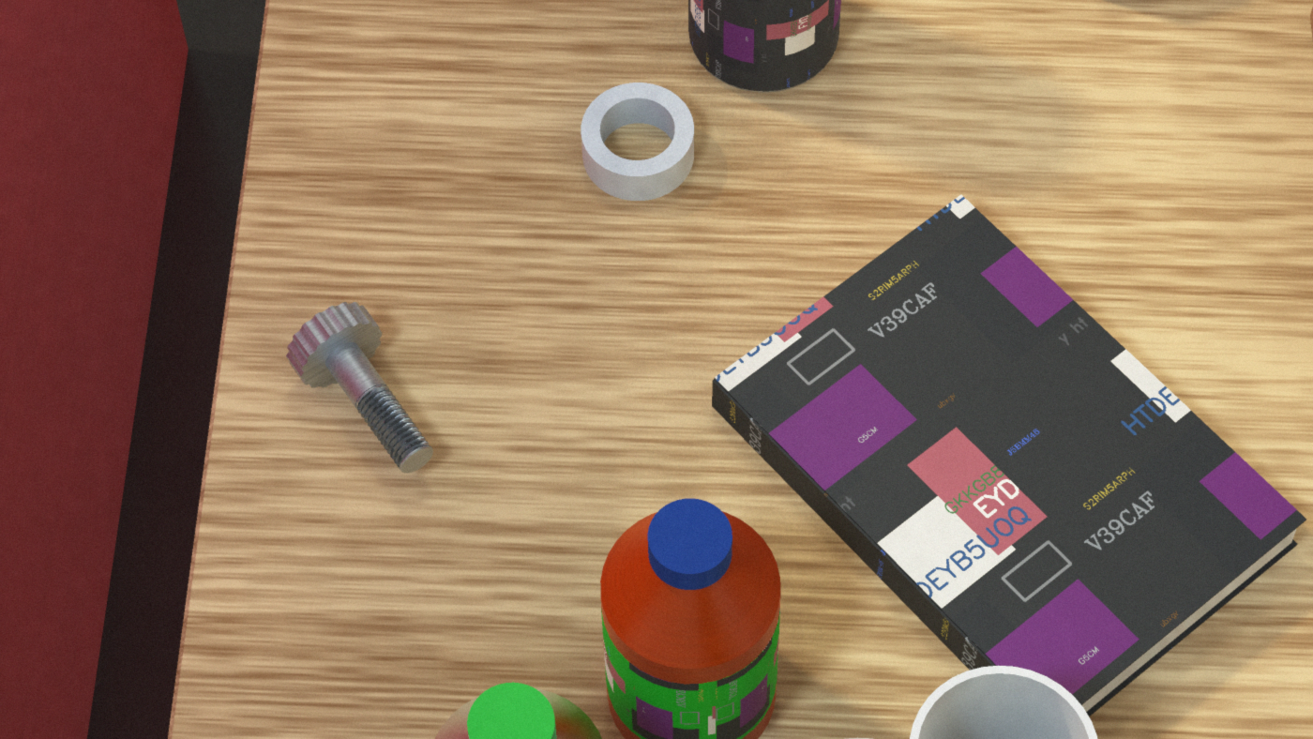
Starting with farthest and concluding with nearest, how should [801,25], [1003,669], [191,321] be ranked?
[191,321] > [801,25] > [1003,669]

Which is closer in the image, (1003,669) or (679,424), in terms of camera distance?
(1003,669)

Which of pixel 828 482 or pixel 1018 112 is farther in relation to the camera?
pixel 1018 112

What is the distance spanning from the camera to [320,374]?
1286 millimetres

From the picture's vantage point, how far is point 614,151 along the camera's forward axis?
1.355 metres

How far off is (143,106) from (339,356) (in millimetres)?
820

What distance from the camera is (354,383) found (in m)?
1.270

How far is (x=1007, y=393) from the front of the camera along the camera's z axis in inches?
49.89

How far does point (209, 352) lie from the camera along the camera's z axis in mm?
2078

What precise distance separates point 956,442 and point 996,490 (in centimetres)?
2.6

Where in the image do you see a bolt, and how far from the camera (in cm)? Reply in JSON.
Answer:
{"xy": [348, 365], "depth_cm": 127.3}

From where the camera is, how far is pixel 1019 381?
4.167ft

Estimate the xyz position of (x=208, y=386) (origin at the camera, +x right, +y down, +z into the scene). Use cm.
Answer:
(-29.4, 1.1, 206.5)

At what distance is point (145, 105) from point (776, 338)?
0.881 meters

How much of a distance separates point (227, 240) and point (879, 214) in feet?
2.863

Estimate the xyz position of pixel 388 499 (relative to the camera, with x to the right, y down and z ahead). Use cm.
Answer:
(-10.8, 5.3, 127.3)

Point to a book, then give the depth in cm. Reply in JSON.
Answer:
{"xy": [1005, 461], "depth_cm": 125.2}

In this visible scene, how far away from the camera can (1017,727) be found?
1161 mm

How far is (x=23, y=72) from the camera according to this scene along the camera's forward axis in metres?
1.722
